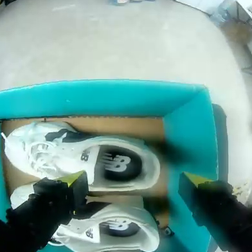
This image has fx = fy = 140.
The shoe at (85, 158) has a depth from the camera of sixteen centimetres.
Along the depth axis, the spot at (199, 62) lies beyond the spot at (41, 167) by one hundred thirteen centimetres.
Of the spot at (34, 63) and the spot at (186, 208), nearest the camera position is the spot at (186, 208).
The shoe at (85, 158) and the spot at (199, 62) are one hundred sixty-five centimetres apart.
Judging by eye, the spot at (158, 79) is one hundred sixteen centimetres from the camera.
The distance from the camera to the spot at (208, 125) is fourteen centimetres.
